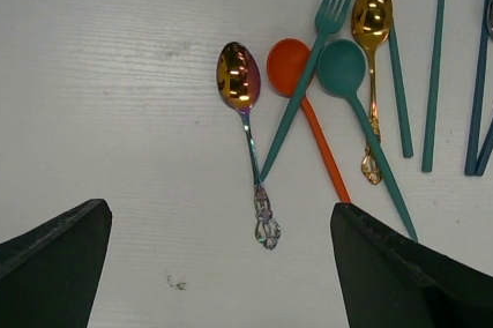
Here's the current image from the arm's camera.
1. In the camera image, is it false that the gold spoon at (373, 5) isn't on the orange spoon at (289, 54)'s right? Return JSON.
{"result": "yes"}
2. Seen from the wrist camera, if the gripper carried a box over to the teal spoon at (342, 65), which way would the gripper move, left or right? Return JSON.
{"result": "right"}
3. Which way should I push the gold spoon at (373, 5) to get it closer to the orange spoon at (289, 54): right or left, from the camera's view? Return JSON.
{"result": "left"}
